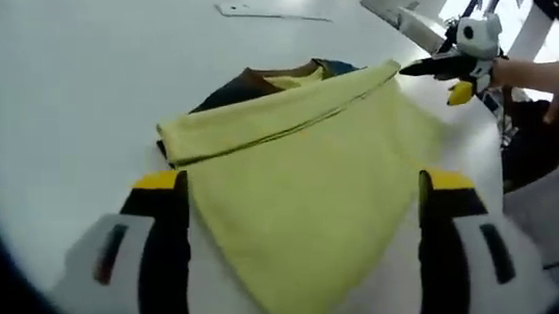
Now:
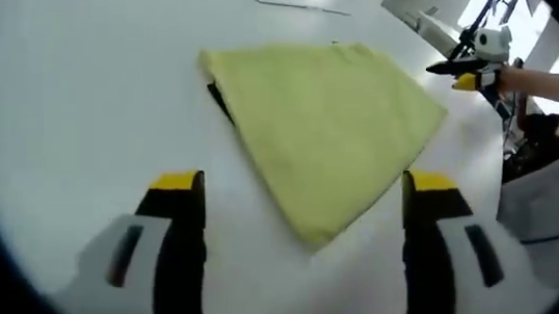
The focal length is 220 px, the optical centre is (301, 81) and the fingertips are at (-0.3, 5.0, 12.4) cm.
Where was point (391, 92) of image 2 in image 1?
[381, 103]
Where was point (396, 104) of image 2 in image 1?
[387, 115]
